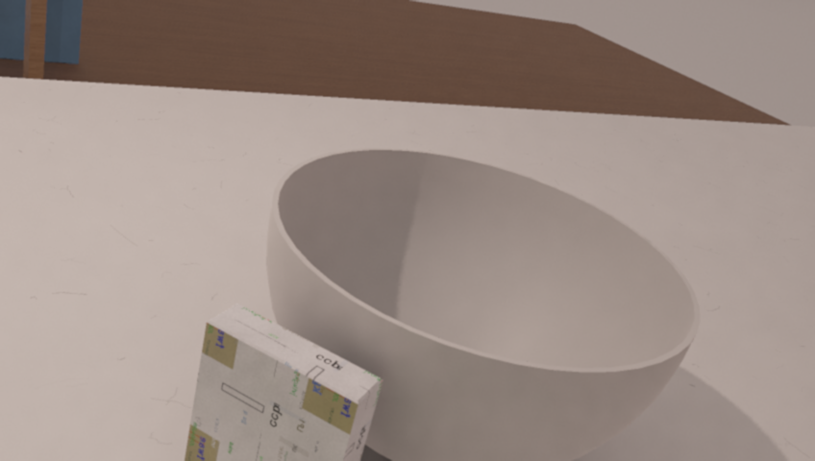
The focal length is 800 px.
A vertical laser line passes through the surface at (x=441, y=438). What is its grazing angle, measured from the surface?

20 deg

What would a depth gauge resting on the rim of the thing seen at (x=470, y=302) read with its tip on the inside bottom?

10.0 cm

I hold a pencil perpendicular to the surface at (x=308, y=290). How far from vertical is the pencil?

88 deg

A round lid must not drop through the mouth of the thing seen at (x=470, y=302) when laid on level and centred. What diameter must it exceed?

19.7 cm

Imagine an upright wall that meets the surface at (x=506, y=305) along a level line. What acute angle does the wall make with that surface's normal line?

55 deg

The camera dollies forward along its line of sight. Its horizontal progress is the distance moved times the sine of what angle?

65 deg

